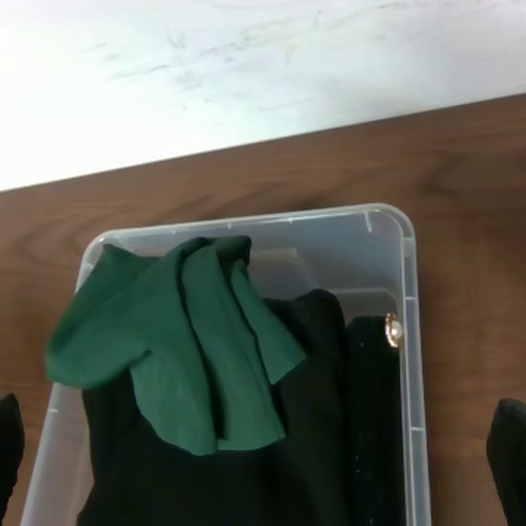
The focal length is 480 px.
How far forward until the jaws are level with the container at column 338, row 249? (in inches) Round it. around 12 in
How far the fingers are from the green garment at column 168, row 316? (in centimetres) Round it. around 24 cm
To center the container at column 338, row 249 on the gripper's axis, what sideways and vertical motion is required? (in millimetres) right by 69 mm, down by 88 mm
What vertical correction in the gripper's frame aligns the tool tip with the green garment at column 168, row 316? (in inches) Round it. down by 4 in
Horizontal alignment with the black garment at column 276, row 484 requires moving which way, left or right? right
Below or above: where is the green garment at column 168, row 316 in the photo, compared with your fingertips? above
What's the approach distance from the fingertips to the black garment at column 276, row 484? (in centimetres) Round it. around 14 cm
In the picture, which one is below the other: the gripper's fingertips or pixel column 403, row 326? the gripper's fingertips
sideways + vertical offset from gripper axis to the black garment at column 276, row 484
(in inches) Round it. right by 1 in, down by 7 in
